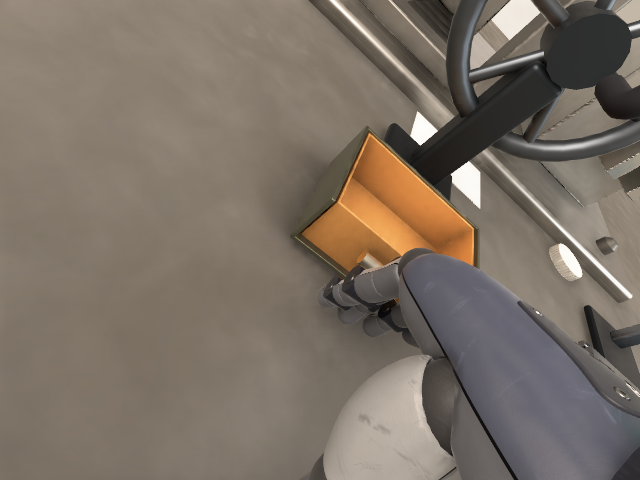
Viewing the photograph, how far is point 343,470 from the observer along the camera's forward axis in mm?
99

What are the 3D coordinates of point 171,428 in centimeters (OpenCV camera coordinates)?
(-6.6, 8.4, 16.7)

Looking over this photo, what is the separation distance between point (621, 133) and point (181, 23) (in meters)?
0.377

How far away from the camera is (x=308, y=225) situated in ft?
0.847

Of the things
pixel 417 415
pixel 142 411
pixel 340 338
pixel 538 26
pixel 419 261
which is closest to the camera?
pixel 417 415

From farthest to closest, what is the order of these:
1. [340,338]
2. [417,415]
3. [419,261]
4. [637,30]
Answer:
1. [637,30]
2. [340,338]
3. [419,261]
4. [417,415]

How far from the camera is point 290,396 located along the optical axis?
8.16 inches

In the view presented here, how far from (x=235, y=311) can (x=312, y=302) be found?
0.056 metres

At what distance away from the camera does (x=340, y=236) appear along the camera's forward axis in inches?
9.89

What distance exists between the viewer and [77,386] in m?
0.154

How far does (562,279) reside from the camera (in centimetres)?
54.0

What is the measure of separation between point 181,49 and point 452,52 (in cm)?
21.9

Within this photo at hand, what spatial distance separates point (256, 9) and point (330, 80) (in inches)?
4.06

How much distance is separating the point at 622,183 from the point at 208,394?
0.719 meters

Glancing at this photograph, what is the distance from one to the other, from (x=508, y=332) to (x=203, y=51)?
313 millimetres

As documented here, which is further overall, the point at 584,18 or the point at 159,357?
the point at 584,18

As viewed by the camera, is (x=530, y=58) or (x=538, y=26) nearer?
(x=530, y=58)

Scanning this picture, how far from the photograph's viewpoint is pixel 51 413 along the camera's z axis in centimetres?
14.6

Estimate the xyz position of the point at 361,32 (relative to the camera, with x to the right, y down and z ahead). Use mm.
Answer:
(54, -269, 487)

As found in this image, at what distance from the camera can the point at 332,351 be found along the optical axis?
239 millimetres

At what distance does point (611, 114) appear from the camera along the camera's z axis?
0.209m

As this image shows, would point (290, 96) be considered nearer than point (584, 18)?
No

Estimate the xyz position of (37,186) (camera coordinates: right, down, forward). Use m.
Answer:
(-0.137, -0.026, 0.182)
